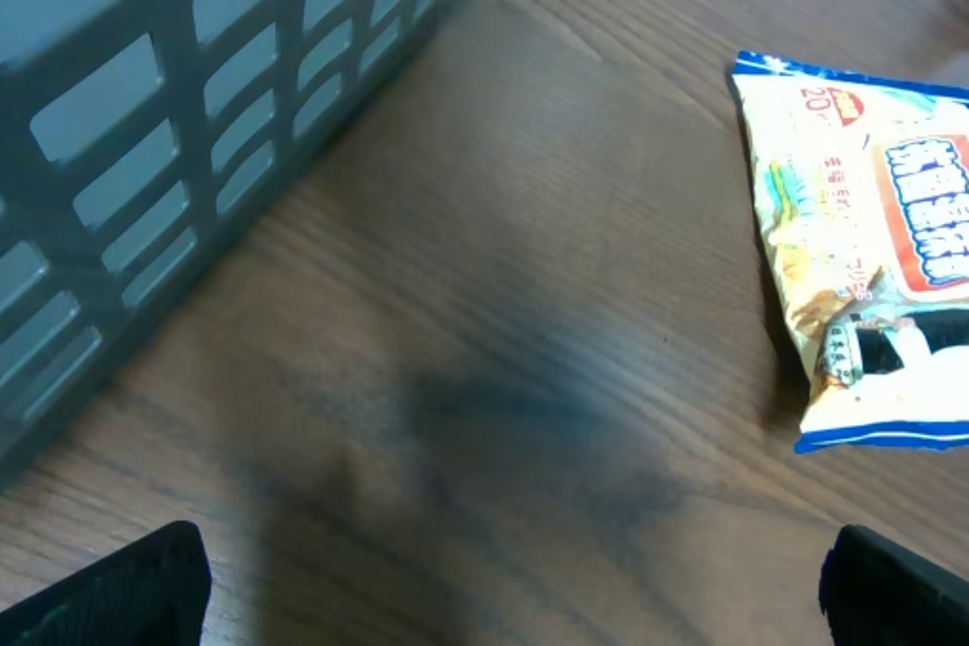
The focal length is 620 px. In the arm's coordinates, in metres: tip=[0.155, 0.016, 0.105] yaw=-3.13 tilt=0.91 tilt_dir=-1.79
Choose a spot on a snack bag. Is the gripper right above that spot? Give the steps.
Snack bag: at (926, 247)
Going straight down, the gripper lands at: (416, 588)
Error right in the image: about 0.189 m
Error up in the image: about 0.131 m
Image right, in the arm's axes = (cos(yaw), sin(yaw)) = (cos(-3.13), sin(-3.13)) = (-1.000, -0.012)
Image up, in the arm's axes = (-sin(yaw), cos(yaw)) = (0.012, -1.000)
Move = error right * image right + error up * image up = 0.189 * (-1.000, -0.012) + 0.131 * (0.012, -1.000) = (-0.187, -0.133) m
Goal = tip + move = (0.155, 0.016) + (-0.187, -0.133) = (-0.032, -0.117) m
Length of the move = sqrt((-0.187)^2 + (-0.133)^2) = 0.229 m
Lined up (within 0.02 m)? 0.229 >= 0.02, so no
